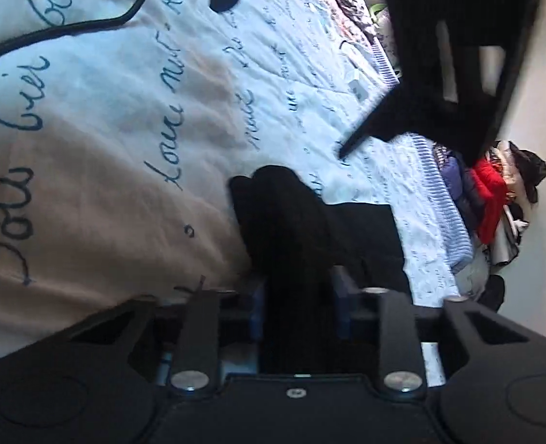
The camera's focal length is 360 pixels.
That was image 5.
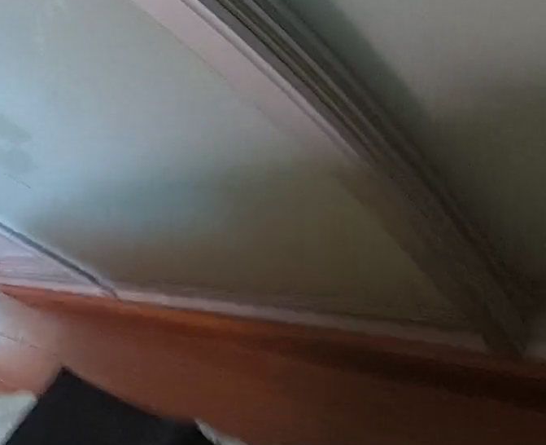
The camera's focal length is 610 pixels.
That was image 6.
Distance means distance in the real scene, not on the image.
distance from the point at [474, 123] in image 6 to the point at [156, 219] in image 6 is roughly 17 inches
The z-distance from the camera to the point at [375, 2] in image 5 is 82 inches.
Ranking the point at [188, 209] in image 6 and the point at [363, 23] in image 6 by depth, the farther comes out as the point at [188, 209] in image 6.
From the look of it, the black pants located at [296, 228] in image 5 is 7 inches from the camera.
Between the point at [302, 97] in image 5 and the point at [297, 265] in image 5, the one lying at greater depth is the point at [302, 97] in image 5.
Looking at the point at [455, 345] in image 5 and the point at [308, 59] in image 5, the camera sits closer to the point at [455, 345] in image 5.
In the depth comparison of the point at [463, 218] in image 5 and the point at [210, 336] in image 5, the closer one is the point at [210, 336] in image 5.
